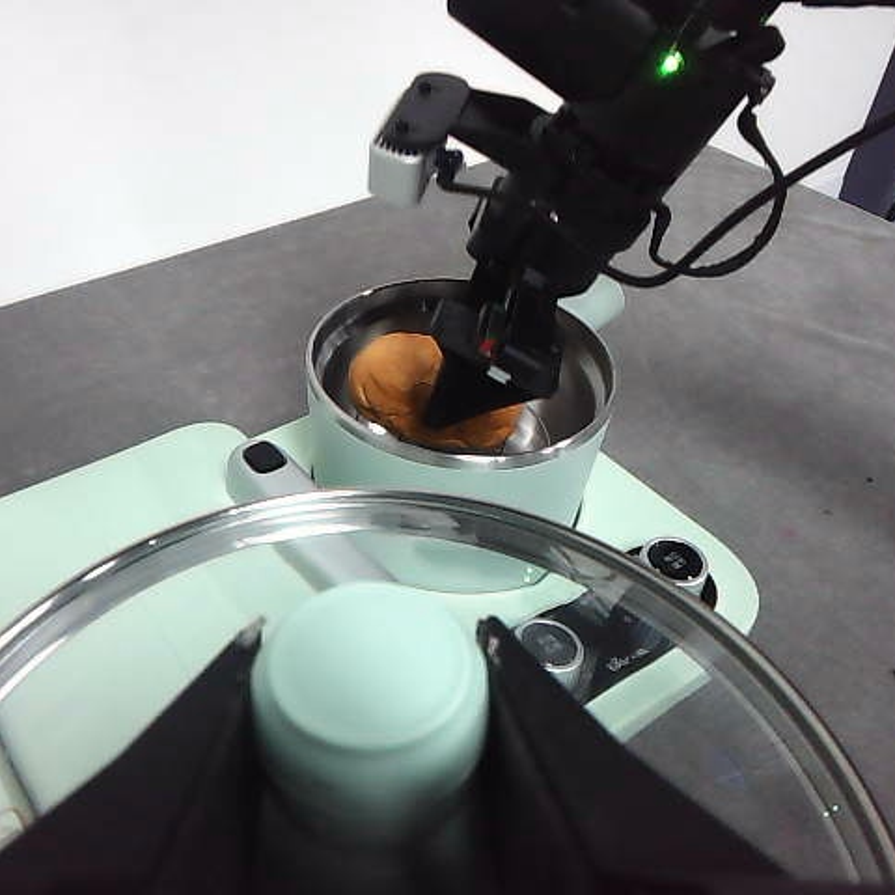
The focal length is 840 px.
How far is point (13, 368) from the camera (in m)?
0.645
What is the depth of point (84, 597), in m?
0.153
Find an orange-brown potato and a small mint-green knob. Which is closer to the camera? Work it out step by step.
Orange-brown potato: at (396, 368), depth ≈ 44.3 cm
Small mint-green knob: at (370, 690), depth ≈ 9.2 cm
Depths: 9.2 < 44.3
Answer: small mint-green knob
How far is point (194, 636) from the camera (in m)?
0.366
